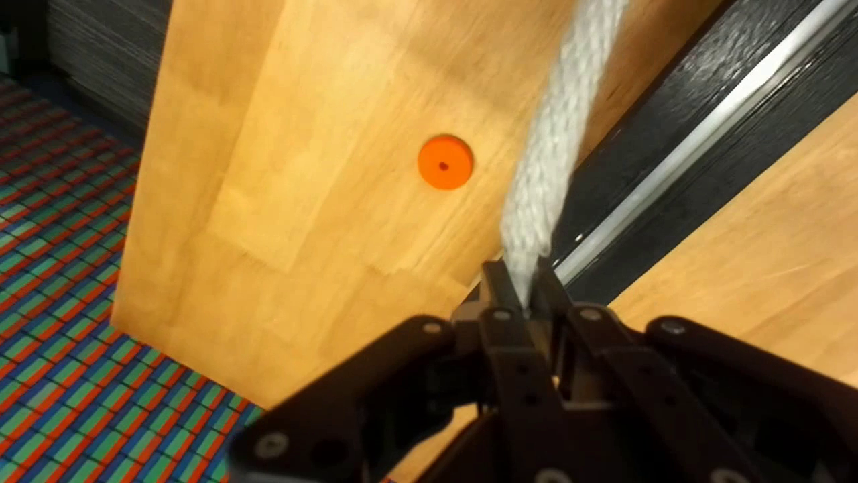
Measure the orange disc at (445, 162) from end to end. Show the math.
Physical size ≈ 3.7 cm
Endpoints: (417, 162), (472, 162)
Size in the image = 472 − 417 = 55 px
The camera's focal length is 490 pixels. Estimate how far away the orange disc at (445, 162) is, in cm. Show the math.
Distance = focal length × physical size / size in the image = 490 × 3.7 / 55 = 33.0 cm
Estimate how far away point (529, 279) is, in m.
0.156
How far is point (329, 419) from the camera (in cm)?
9.0
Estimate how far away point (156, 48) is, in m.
1.195
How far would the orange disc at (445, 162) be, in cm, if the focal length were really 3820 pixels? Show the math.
Distance = focal length × physical size / size in the image = 3820 × 3.7 / 55 = 257.0 cm
